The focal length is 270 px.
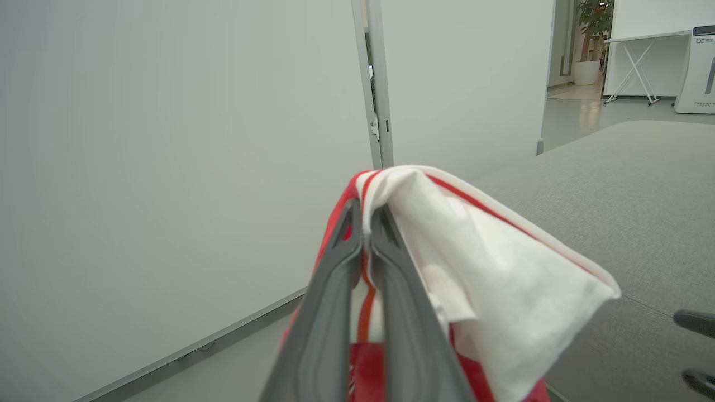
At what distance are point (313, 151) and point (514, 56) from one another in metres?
0.881

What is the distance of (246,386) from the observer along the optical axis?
0.630 m

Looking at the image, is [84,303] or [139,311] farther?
[139,311]

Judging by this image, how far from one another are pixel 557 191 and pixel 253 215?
0.674 metres

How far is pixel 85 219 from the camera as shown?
498 millimetres

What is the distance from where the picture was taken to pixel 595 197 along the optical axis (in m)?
0.495

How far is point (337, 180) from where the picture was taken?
2.552 ft

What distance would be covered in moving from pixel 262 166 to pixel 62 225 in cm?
38.7

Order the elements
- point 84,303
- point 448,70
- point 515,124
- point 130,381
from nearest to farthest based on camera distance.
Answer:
point 84,303
point 130,381
point 448,70
point 515,124

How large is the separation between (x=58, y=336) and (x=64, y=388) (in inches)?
5.39

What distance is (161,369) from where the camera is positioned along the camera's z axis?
2.274 feet

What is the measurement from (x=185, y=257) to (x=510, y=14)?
4.154ft

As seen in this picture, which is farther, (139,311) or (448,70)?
(448,70)

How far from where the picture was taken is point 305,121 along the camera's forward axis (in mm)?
687

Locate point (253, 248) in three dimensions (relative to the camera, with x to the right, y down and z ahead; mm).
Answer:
(-264, 142, 695)

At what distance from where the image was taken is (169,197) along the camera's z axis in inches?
22.33

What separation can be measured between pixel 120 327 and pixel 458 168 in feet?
3.553

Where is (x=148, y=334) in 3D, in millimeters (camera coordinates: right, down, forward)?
(-481, 328, 610)

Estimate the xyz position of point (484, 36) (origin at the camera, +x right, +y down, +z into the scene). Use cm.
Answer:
(43.3, -53.5, 91.2)

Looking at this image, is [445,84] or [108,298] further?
[445,84]

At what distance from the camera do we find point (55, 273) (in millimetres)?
489

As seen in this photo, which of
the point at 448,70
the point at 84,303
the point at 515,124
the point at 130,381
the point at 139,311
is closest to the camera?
the point at 84,303

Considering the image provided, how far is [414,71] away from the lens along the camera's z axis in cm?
81.2
